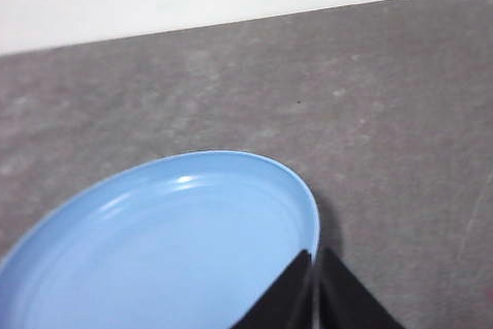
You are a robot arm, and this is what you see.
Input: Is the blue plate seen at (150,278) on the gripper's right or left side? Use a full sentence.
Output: Relative to the end effector, the blue plate seen at (150,278) falls on the left.
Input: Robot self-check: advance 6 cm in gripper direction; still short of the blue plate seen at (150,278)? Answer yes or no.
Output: yes
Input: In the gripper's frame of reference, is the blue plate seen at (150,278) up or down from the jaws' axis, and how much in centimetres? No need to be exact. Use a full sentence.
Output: To bring the jaws onto the blue plate seen at (150,278) vertically in the wrist view, the gripper should travel 10 cm down.
